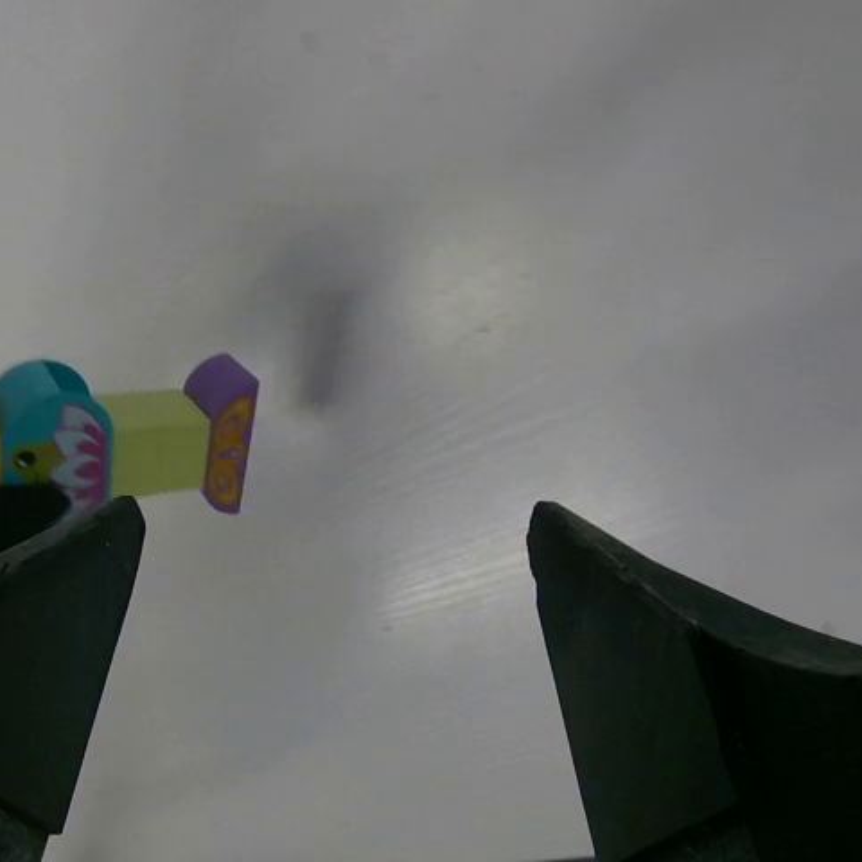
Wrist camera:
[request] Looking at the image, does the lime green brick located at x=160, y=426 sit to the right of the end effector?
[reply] nope
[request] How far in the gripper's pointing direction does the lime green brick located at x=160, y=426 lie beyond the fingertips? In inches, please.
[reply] 3.0 inches or so.
